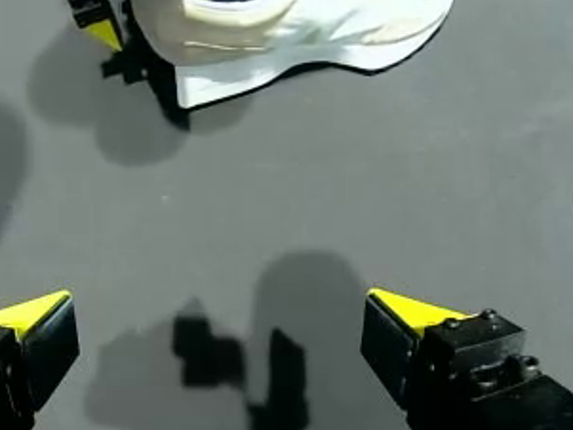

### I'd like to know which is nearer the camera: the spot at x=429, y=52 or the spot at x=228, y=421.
The spot at x=228, y=421 is in front.

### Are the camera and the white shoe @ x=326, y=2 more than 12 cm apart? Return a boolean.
True

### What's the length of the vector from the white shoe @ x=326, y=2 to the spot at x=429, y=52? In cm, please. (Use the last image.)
Looks like 13.1 cm.

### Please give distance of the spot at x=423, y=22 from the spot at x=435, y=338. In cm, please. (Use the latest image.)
Just about 28.2 cm.

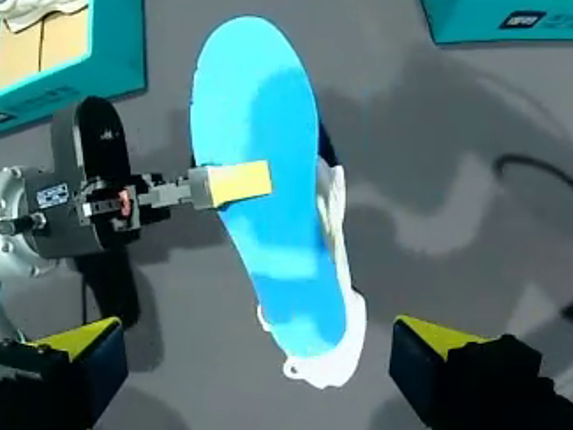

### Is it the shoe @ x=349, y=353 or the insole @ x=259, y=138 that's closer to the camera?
The insole, it seems.

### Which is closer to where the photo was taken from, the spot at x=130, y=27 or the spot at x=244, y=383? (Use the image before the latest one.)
The spot at x=244, y=383 is closer.

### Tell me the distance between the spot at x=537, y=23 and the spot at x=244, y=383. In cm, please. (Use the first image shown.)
Somewhere around 45.7 cm.

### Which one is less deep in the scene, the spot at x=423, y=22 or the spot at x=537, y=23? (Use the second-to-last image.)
The spot at x=423, y=22 is closer to the camera.

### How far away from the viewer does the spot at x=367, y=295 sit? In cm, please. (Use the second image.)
Close to 46.2 cm.

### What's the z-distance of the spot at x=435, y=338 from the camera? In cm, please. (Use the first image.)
Its depth is about 8.4 cm.

